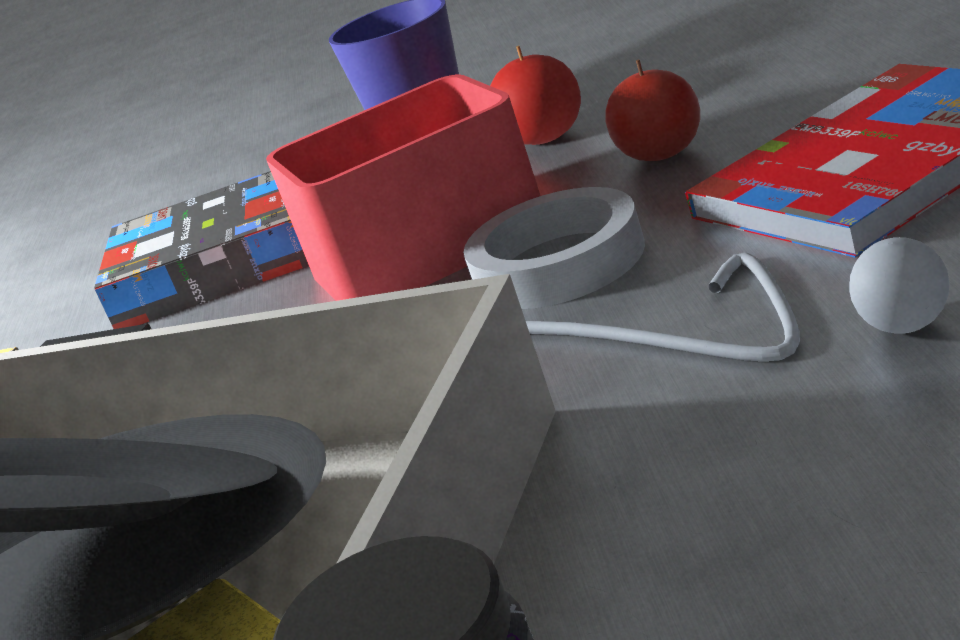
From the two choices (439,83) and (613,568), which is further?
(439,83)

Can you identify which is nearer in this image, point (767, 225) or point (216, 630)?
point (216, 630)

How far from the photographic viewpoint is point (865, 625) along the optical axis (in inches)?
18.79

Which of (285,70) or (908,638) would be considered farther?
(285,70)

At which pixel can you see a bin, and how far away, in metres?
(404, 189), 0.817 metres

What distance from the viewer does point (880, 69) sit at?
923mm

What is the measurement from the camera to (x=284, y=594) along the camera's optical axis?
1.954 feet

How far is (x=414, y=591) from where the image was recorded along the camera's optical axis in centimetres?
40.0

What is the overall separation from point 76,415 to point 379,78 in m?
0.36

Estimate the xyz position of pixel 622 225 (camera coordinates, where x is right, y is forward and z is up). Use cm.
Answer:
(7.8, 77.0, 5.2)

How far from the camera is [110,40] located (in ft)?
6.14

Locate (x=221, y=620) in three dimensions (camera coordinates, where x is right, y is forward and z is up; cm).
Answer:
(-9.9, 53.9, -11.5)

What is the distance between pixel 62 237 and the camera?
3.791 ft

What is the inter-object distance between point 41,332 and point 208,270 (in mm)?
143

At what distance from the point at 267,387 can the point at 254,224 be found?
255 millimetres

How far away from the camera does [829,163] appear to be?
77.3cm

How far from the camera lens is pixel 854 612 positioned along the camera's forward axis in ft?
1.59
